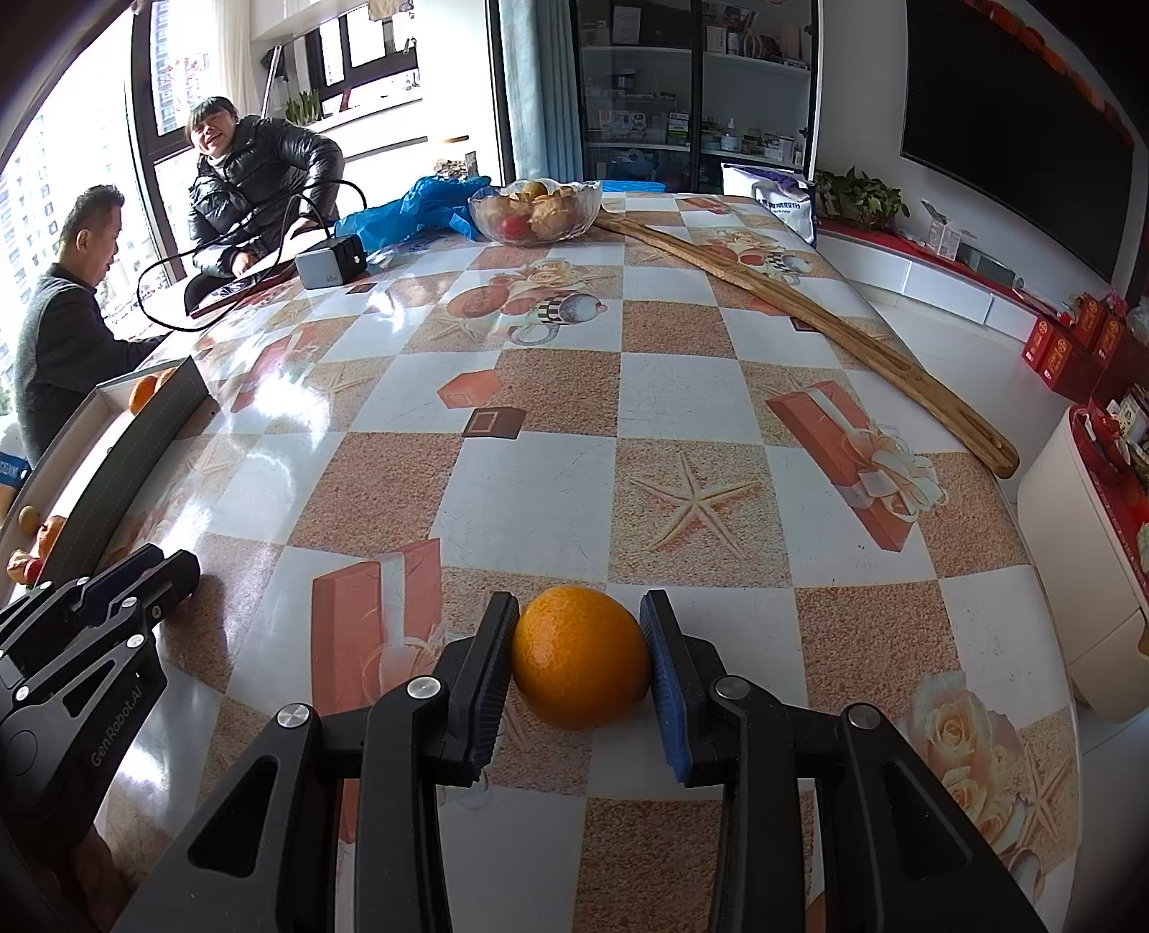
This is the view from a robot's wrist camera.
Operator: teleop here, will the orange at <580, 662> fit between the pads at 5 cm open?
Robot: yes
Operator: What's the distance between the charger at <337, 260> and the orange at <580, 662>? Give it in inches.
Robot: approximately 15.8 in
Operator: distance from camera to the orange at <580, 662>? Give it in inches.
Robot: approximately 3.6 in
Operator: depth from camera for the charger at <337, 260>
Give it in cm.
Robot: approximately 32.0 cm
